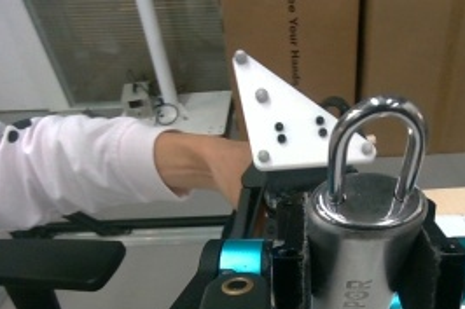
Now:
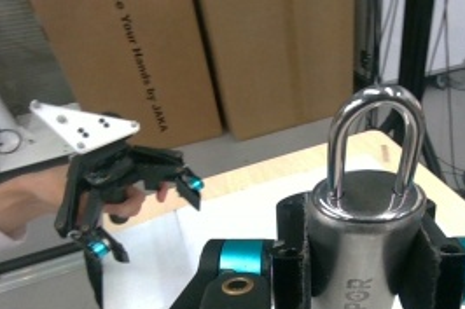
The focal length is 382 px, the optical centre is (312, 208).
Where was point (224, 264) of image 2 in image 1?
on the gripper
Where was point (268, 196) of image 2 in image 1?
hidden
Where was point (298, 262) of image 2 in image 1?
on the gripper
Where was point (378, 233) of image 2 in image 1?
moved
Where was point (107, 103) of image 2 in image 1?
hidden
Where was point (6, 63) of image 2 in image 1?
[183, 48]
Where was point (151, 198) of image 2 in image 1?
hidden
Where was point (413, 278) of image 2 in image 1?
on the gripper
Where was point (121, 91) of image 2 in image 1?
hidden
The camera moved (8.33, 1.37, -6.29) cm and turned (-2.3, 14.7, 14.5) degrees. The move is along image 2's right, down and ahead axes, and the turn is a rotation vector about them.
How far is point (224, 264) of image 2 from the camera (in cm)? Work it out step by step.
In image 1: it moves with the camera, so can't triangulate
Depth ≈ 8.3 cm
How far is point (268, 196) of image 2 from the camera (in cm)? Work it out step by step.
In image 1: hidden, so can't triangulate
Depth ≈ 68.5 cm
